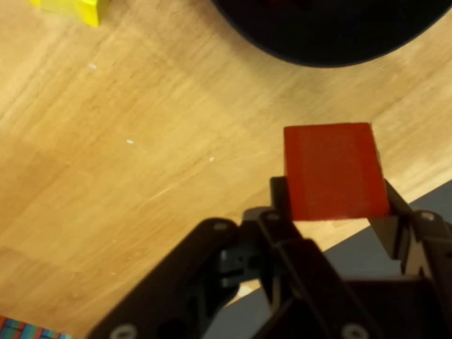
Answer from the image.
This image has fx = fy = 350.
Operator: open gripper how much for the red block, in centimetres? Digits only.
Robot: 4.0
